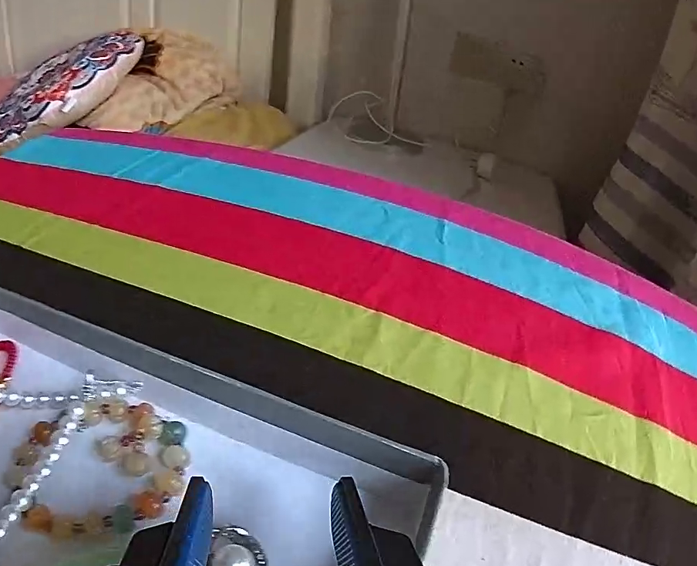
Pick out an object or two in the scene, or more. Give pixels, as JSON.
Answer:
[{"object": "mixed-stone bead bracelet", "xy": [106, 477]}]

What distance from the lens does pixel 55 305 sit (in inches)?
8.84

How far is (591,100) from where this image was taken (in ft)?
2.760

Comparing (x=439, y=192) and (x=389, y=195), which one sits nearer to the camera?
(x=389, y=195)

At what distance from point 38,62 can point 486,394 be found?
155.2 cm

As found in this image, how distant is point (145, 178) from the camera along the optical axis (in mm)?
358

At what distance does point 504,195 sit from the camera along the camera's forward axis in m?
0.808

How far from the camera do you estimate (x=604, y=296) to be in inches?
12.44

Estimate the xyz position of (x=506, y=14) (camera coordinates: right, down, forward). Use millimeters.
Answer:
(332, -549, 812)

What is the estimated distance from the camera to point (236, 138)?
85.7cm

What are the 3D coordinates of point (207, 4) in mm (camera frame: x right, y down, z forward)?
(-289, -669, 943)

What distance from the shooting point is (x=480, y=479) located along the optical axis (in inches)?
7.06

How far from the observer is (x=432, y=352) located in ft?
0.773

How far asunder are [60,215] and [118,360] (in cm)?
19.2

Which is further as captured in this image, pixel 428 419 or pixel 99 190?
pixel 99 190

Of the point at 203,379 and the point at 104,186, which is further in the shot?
the point at 104,186

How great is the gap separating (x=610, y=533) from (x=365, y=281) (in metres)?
0.186

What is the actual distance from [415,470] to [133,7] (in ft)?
4.147
